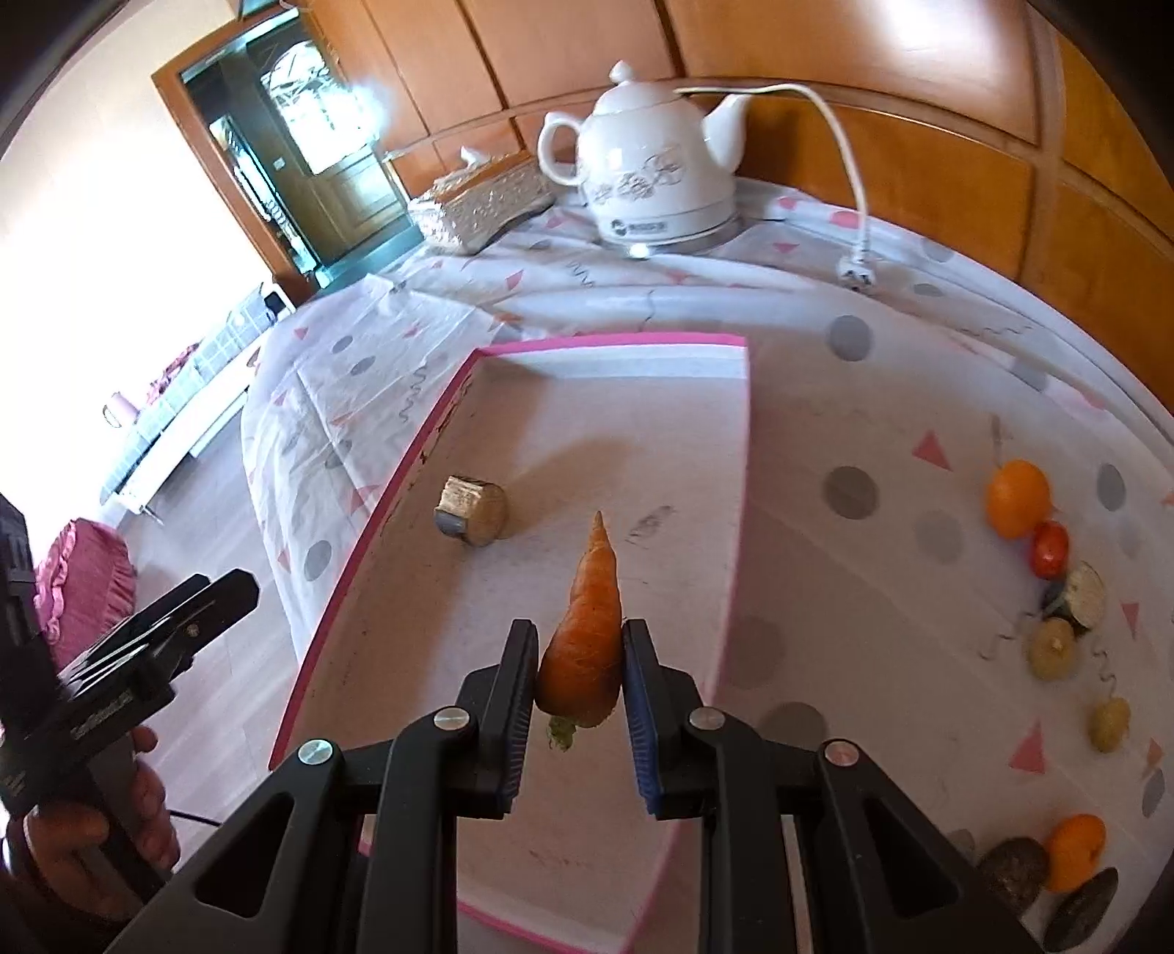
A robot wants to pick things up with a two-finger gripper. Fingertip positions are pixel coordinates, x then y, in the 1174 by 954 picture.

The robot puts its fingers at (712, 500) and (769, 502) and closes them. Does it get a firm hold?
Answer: Yes

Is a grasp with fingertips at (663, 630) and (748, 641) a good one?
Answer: No

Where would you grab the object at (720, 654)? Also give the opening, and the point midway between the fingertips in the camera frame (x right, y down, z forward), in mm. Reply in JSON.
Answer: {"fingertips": [[709, 536], [764, 544]], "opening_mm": 25, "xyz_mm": [71, 12, 192]}

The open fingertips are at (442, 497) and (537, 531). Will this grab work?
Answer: Yes

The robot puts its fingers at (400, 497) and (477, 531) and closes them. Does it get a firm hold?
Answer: No

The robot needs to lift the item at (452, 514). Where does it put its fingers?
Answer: [[432, 519], [534, 524]]

